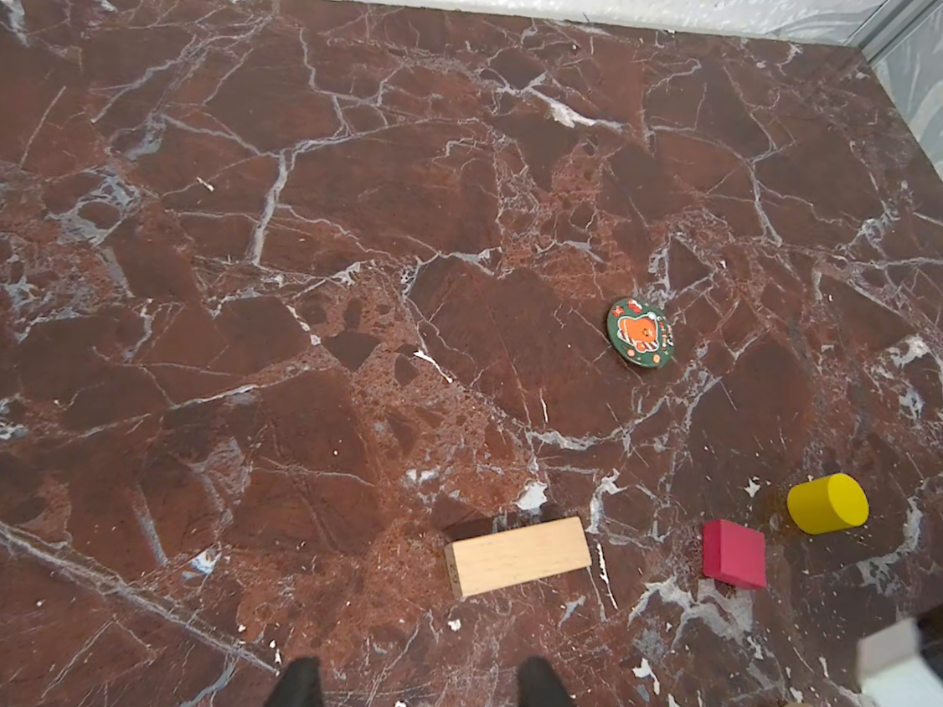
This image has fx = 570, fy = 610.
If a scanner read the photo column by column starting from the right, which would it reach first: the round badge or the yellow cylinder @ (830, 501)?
the yellow cylinder

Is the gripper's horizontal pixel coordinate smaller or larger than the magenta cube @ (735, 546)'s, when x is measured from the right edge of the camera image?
larger

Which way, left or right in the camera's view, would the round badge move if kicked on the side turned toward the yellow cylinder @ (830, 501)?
left

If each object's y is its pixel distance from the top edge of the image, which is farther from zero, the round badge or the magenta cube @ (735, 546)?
the magenta cube

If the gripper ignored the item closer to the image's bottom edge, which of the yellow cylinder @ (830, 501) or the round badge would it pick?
the round badge

